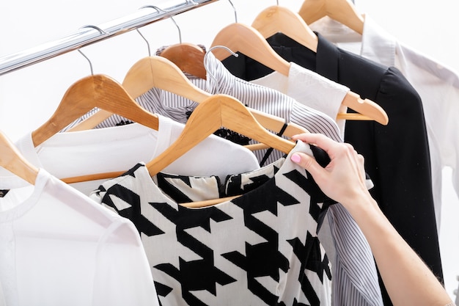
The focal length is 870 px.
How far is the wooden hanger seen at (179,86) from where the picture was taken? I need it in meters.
1.61

